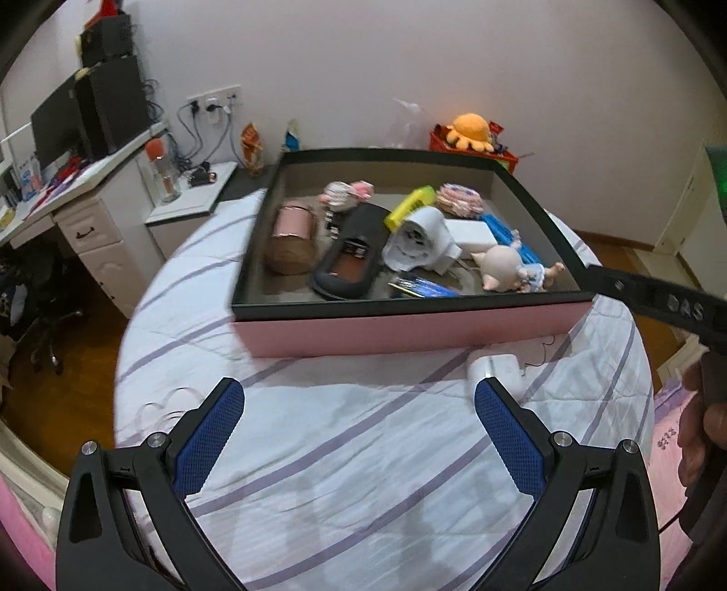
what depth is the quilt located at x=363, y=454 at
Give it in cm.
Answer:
15.4 centimetres
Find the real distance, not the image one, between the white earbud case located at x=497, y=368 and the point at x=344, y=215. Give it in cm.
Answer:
20.0 centimetres
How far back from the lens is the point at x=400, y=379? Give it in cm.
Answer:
18.8 centimetres
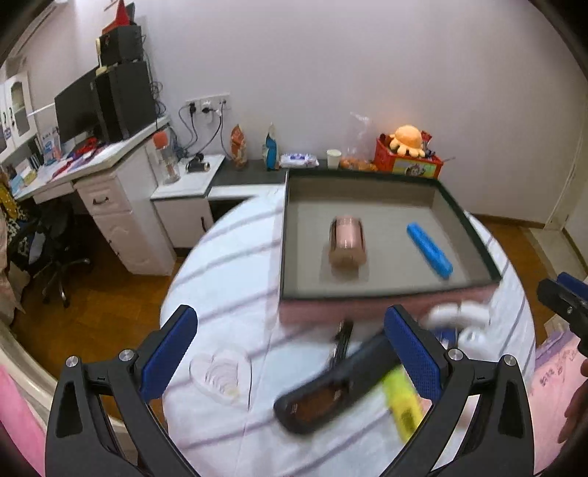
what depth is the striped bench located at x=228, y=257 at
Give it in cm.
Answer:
29.4 centimetres
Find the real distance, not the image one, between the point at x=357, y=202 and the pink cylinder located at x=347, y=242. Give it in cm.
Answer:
15.0 centimetres
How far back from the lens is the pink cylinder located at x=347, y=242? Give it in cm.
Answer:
25.0 centimetres
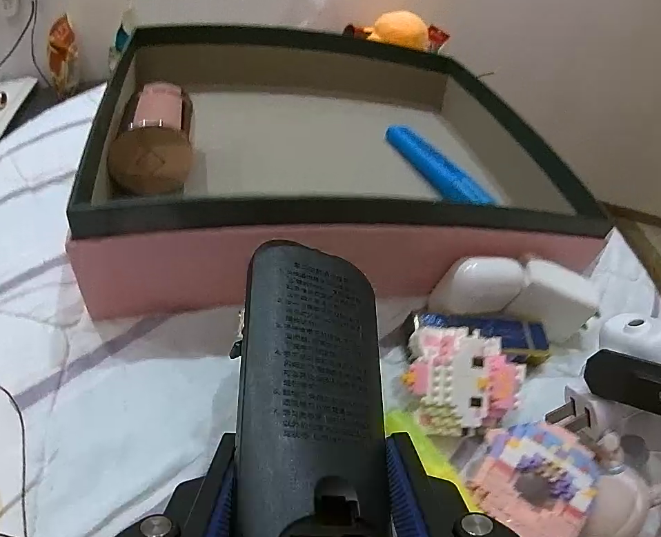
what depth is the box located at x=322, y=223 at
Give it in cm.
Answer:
16.2 centimetres
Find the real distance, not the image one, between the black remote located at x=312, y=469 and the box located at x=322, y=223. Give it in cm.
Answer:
9.6 centimetres
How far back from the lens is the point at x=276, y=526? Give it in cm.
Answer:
7.9 centimetres
